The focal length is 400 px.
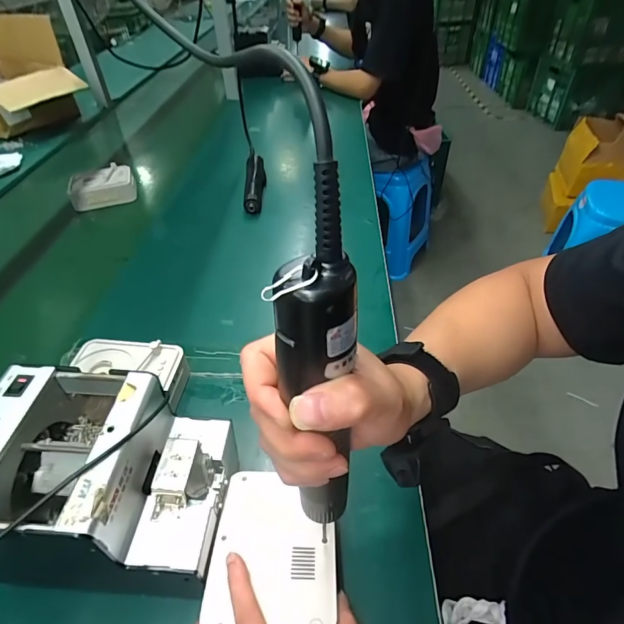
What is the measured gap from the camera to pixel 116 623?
32.5cm

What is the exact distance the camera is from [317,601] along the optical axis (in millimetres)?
293

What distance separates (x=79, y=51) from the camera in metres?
1.235

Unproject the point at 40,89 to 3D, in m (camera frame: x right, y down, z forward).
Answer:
(-0.792, -0.649, 1.167)

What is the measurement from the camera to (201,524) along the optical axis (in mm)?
312

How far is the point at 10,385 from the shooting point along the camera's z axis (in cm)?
31.7

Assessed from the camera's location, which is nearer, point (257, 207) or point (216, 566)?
point (216, 566)

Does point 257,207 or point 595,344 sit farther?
point 257,207

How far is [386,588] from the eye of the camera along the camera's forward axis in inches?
13.73

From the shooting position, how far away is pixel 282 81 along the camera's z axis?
1.448 meters

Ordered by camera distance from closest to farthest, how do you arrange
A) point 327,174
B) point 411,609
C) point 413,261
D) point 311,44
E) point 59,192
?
point 327,174, point 411,609, point 59,192, point 311,44, point 413,261

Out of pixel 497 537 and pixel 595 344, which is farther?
pixel 497 537

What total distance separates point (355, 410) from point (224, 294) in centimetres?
61.2

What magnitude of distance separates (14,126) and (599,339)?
4.736 feet

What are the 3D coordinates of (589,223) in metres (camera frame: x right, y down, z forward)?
(0.900, -0.287, 1.295)

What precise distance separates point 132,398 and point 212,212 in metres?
0.541

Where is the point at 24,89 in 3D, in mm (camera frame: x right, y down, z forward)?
(-831, -641, 1154)

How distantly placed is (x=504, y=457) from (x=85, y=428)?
49.3 centimetres

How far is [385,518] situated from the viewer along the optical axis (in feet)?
1.260

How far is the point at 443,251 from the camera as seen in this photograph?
199.8cm

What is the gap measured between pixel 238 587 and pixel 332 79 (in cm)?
142.0

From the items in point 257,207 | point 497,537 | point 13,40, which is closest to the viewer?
point 497,537

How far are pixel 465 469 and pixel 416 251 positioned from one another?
1343 millimetres
